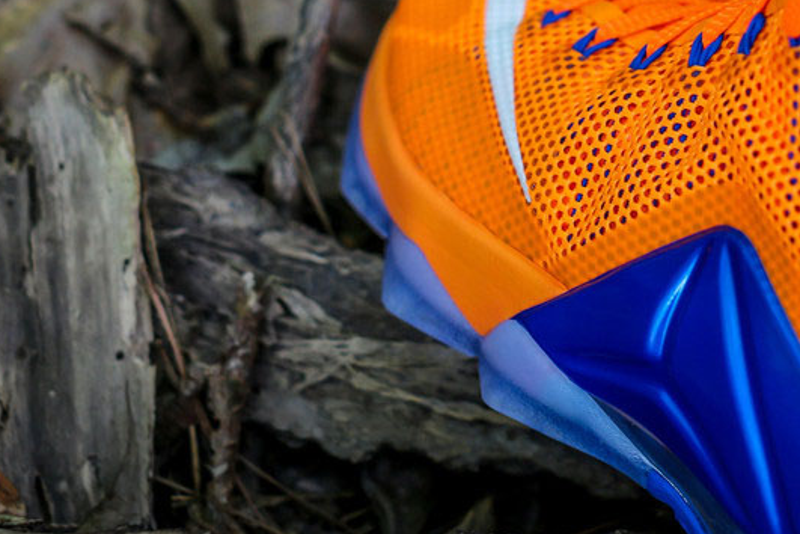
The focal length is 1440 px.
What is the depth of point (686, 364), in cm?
35.5
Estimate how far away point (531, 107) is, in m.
0.403
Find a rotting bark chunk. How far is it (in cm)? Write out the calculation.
Position in the image: (21, 314)
Endpoints: (27, 89), (33, 515)
Size in pixels = √((33 − 27)² + (515 − 89)²) = 426 px
Physical size ≈ 11.7 cm
Distance = focal length × physical size / size in pixels = 1440 × 11.7 / 426 = 39.5 cm
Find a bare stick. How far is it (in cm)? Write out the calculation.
Position in the image: (232, 408)
Endpoints: (217, 531), (247, 275)
Size in pixels = √((247 − 217)² + (531 − 275)²) = 258 px
Physical size ≈ 7.2 cm
Distance = focal length × physical size / size in pixels = 1440 × 7.2 / 258 = 40.2 cm
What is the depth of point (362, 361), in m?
0.412
